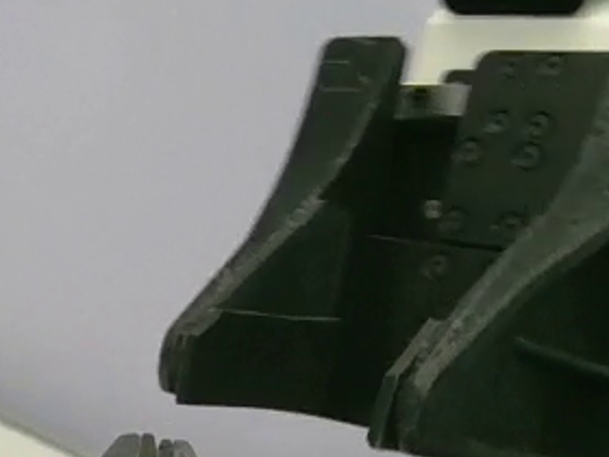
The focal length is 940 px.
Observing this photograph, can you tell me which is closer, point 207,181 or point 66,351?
point 207,181

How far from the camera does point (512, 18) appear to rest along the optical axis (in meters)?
0.271

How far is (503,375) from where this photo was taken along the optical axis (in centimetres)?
17.7

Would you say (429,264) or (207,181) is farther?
(207,181)

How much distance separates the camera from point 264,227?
0.212 meters

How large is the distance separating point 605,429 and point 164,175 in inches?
27.12

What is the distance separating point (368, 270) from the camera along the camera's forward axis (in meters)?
0.242

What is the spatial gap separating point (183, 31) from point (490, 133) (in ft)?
2.069

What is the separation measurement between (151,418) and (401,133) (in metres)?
0.687

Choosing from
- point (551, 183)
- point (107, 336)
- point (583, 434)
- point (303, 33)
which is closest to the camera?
point (583, 434)

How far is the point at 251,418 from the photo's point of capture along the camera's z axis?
866 mm

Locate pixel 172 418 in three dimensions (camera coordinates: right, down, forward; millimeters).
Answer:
(-127, 183, 887)

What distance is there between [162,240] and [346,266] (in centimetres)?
65.2

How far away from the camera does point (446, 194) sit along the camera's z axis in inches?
9.74

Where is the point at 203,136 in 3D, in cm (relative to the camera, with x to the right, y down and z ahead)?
(-9.1, -8.1, 84.6)

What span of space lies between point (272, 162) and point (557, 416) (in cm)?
64.5

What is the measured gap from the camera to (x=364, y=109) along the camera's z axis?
24.1cm

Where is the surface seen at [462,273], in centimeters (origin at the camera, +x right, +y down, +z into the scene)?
(3.8, 1.1, 23.9)

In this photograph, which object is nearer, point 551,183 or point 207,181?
point 551,183

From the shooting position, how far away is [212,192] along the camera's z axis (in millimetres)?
849

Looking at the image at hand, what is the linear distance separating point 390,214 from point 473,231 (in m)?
0.023

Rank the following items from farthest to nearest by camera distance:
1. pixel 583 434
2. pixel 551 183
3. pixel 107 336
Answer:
1. pixel 107 336
2. pixel 551 183
3. pixel 583 434

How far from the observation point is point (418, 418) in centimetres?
15.3
